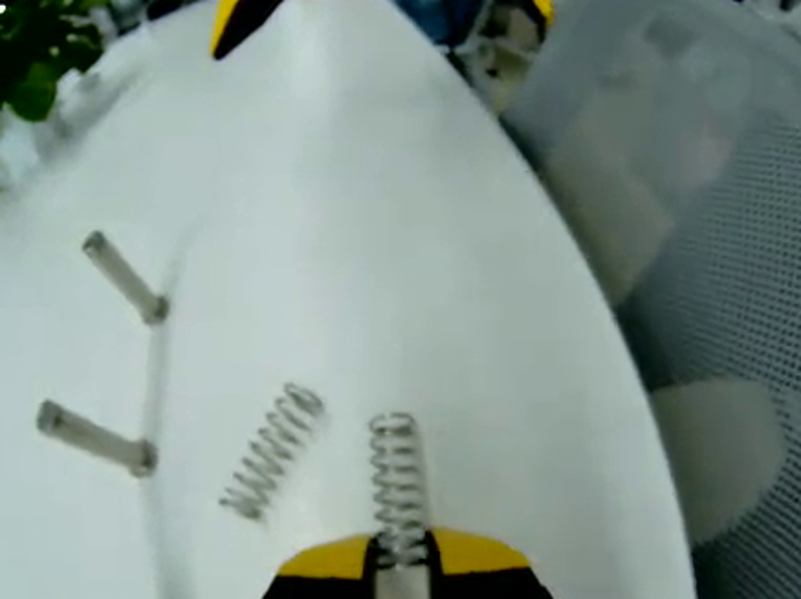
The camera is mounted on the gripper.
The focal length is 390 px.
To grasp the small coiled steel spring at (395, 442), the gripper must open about 1.7 centimetres.
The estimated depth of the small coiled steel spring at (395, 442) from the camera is 13.5 centimetres.
